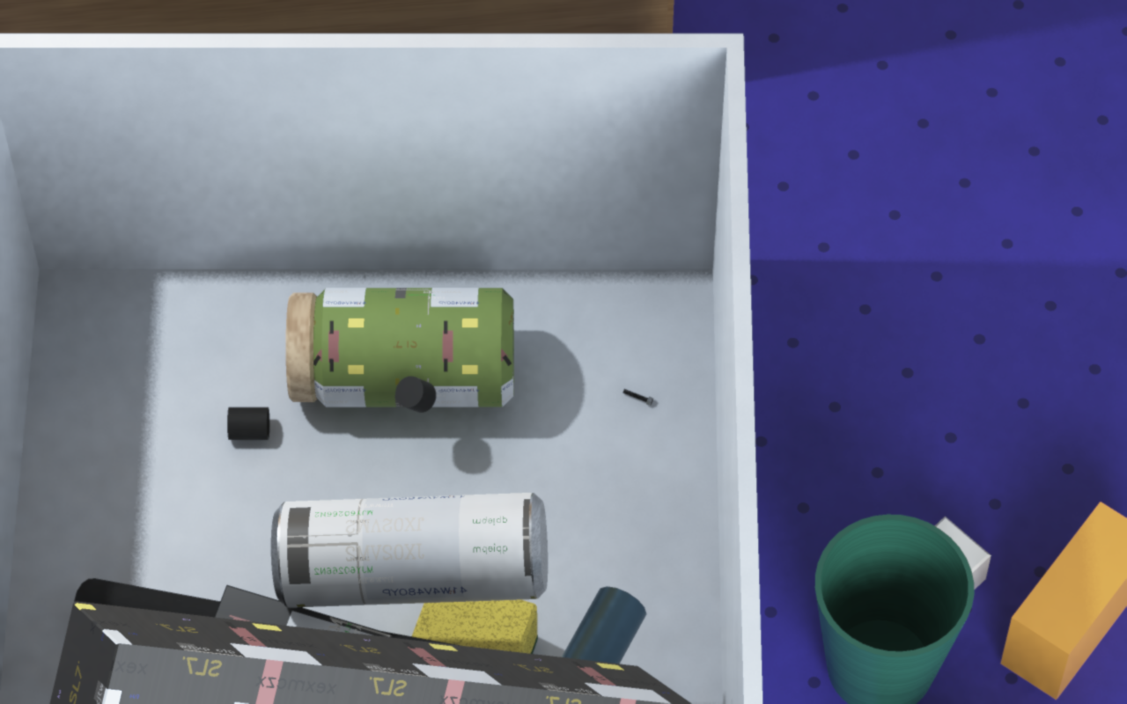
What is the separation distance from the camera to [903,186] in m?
2.012

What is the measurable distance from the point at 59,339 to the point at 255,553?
7.03 inches

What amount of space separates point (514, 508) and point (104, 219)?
34.9 cm

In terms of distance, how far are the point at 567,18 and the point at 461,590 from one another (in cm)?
39.5

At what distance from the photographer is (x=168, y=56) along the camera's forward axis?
1801mm

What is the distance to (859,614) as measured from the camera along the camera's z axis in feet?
6.097

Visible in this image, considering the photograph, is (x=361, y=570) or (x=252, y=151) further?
(x=252, y=151)

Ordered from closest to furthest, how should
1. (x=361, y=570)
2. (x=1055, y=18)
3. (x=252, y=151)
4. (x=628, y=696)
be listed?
(x=628, y=696) → (x=361, y=570) → (x=252, y=151) → (x=1055, y=18)

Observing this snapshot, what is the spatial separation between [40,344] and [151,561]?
154mm

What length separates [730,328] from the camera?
1.752m

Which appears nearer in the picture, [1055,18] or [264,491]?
[264,491]

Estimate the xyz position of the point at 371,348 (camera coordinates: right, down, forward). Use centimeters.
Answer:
(-10.3, -0.2, 188.4)

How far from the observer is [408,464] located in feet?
6.290

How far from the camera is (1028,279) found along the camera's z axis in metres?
1.980

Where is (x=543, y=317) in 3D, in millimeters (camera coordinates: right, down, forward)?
(-11, -20, 1965)

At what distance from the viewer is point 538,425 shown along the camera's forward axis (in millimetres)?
1929

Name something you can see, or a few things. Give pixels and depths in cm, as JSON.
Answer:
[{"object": "block", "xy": [1071, 605], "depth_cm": 181.3}, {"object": "can", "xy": [409, 550], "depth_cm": 171.8}]

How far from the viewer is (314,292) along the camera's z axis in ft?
6.474
